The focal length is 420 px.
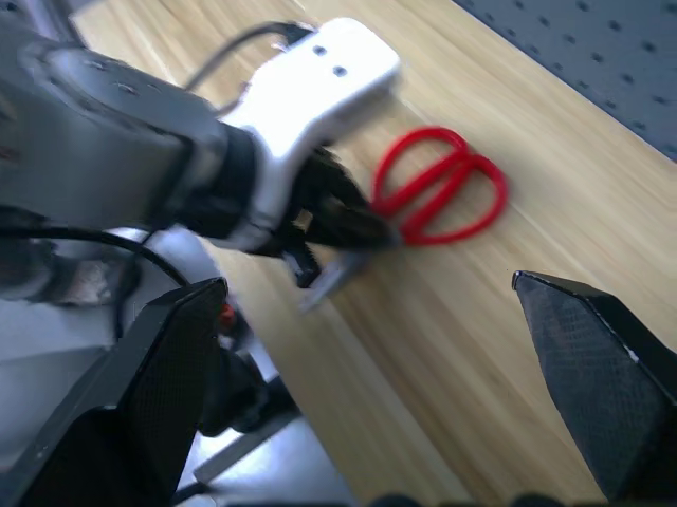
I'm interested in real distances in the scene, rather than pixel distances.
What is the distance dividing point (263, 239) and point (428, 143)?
0.534 ft

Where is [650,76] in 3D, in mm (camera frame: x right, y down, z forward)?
(190, -106, 246)

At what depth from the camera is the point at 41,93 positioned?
0.123m

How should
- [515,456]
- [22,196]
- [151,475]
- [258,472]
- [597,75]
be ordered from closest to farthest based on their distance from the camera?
1. [151,475]
2. [22,196]
3. [515,456]
4. [597,75]
5. [258,472]

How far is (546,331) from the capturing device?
3.58 inches

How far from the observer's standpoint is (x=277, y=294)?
0.946ft

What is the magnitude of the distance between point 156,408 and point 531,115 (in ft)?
1.025

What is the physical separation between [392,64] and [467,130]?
15.3cm

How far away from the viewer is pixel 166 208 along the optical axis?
0.557ft

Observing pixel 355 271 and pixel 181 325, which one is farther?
pixel 355 271

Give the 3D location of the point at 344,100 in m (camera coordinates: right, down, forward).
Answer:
(0.005, -0.063, 0.171)

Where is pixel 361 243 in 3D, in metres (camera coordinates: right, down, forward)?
(0.017, -0.006, 0.246)

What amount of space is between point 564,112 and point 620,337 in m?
0.277

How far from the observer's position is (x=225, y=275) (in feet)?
0.999

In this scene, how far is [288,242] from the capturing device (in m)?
0.219

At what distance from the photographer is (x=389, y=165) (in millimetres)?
305

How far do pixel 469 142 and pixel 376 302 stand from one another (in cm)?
13.6

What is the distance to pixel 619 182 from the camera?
0.267 meters

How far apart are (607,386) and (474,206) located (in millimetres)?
223

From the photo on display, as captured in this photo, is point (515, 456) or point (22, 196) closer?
point (22, 196)

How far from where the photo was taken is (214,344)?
0.307 feet

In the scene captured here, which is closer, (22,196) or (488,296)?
(22,196)

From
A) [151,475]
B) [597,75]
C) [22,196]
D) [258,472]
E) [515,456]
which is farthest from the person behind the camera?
[258,472]
